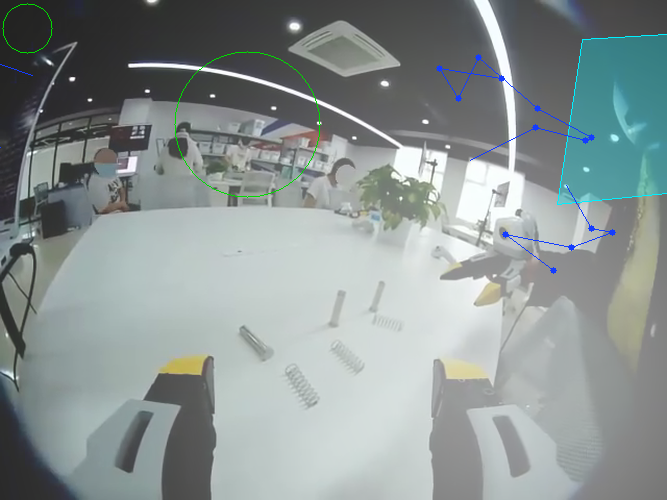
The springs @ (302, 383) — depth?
0.7ft
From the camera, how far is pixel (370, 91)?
10.4ft
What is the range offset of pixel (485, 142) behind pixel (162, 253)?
9.0ft
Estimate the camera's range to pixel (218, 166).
9.5ft
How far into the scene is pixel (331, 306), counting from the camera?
1.2ft
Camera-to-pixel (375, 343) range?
1.0ft
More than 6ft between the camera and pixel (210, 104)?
yes
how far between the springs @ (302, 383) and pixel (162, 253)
1.4ft
